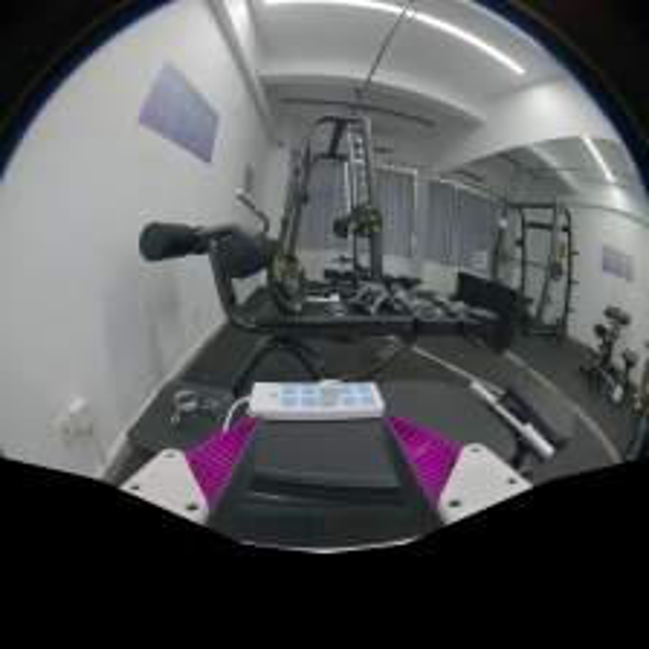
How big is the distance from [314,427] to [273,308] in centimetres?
72.0

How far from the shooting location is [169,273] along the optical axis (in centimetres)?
126.0

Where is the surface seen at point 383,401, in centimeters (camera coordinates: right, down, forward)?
(14.4, 19.0, 59.0)

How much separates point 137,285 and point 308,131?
202.1cm

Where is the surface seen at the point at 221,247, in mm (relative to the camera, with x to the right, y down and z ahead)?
(-320, -235, 717)

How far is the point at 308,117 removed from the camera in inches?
125.98

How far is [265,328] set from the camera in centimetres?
99.5

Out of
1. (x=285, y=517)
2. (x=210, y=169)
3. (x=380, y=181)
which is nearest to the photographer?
(x=285, y=517)

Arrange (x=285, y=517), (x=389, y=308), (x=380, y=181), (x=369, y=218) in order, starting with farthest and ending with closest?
(x=380, y=181), (x=369, y=218), (x=389, y=308), (x=285, y=517)

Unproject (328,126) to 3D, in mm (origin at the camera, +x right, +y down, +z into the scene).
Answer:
(70, -3461, 3430)

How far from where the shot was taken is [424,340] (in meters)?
2.502

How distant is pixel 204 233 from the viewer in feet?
3.089

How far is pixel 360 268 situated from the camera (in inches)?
98.33

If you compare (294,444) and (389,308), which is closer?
(294,444)

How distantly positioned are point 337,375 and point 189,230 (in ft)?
4.390

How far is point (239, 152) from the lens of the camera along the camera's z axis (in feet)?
6.640

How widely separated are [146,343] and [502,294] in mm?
3083

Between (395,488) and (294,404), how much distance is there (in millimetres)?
278

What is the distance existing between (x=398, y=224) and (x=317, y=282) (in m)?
1.950

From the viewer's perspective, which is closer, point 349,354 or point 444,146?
point 349,354

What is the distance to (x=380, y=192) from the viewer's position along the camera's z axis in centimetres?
427.8

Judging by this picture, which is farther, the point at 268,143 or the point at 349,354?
the point at 268,143

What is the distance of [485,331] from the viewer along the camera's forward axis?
3.489 ft
